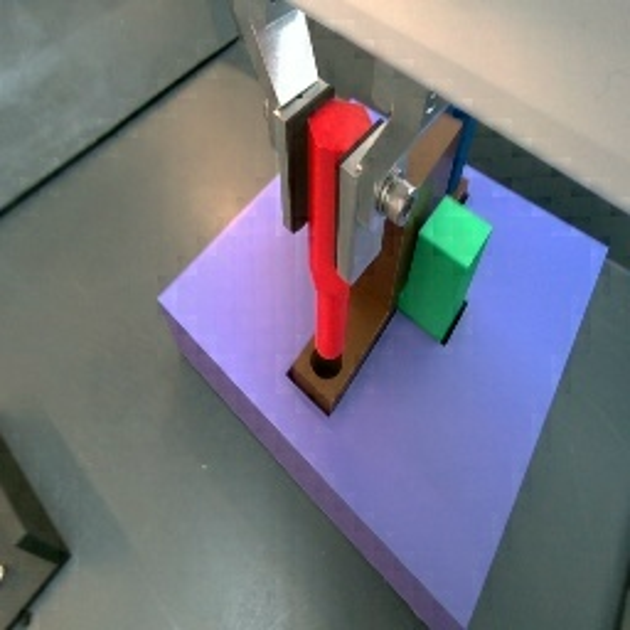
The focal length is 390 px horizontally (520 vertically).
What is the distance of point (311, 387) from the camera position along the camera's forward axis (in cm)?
22.3

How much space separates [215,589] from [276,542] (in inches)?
1.64

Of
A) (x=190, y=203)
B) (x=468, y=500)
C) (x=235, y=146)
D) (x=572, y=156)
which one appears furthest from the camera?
(x=235, y=146)

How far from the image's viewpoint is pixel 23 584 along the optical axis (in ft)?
0.751

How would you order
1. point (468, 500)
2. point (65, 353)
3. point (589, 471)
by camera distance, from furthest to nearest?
point (65, 353) > point (589, 471) > point (468, 500)

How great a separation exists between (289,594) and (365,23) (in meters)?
0.231

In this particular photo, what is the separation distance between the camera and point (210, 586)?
23.2 centimetres

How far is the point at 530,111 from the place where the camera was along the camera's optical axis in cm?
6.2

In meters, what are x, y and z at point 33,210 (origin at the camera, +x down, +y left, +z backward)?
(-0.078, 0.274, -0.379)

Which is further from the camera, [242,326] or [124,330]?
[124,330]

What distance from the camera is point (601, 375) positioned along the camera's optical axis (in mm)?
291

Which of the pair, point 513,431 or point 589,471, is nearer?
point 513,431

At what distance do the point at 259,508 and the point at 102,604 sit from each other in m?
0.102

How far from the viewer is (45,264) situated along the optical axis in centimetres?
34.7

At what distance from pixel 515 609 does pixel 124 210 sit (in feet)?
1.306

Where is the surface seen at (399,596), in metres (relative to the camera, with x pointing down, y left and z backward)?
(0.127, -0.055, -0.229)

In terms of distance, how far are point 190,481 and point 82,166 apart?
29.9 cm

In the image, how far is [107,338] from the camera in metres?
0.312

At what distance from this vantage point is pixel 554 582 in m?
0.231

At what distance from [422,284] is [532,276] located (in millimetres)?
96

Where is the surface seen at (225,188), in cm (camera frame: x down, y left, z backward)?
(-9.6, 8.4, -38.8)

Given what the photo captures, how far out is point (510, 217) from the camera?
0.290 meters

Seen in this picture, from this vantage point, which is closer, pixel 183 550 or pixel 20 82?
pixel 183 550
